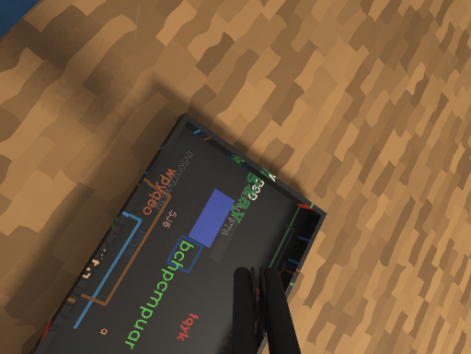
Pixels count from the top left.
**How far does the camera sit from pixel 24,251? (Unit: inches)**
6.3

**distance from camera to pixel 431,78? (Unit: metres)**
0.294

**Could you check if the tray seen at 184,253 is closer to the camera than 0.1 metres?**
No

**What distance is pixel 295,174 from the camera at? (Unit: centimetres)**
22.9

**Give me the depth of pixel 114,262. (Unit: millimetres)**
175

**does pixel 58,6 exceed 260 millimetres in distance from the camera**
No

